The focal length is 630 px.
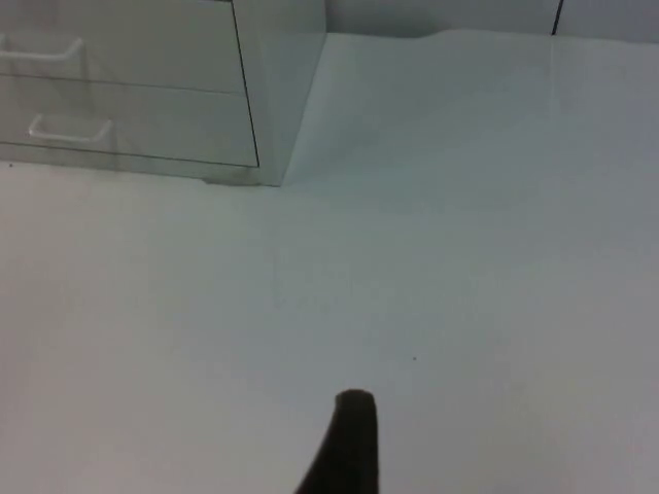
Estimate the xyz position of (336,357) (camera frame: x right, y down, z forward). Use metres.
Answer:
(0.006, 0.068, 0.456)

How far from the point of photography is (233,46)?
46.7 cm

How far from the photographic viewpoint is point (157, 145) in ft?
1.828

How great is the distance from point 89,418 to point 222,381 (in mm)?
92

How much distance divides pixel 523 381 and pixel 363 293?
0.134 meters

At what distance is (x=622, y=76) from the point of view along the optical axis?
0.664 metres

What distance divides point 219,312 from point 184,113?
171mm

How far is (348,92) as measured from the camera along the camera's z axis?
66.6cm

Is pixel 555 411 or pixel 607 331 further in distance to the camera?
pixel 607 331

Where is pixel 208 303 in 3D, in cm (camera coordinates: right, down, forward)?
(-9.4, 3.0, 49.2)

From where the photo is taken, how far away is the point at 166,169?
58.0cm

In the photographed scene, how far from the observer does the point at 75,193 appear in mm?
578

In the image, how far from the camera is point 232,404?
435 millimetres

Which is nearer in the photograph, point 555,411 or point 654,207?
point 555,411

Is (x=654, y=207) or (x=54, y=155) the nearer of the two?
(x=654, y=207)

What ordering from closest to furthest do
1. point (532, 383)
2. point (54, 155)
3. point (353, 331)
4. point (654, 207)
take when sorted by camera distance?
point (532, 383) < point (353, 331) < point (654, 207) < point (54, 155)

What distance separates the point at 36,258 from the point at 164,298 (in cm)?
12.3

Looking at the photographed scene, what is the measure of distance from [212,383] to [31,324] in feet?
0.509

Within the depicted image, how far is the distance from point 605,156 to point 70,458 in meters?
0.510

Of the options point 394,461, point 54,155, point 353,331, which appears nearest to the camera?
point 394,461

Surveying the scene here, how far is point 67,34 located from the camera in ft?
1.576

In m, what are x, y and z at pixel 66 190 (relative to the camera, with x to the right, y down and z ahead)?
(-0.240, -0.068, 0.581)

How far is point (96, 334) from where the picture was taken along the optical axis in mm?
477
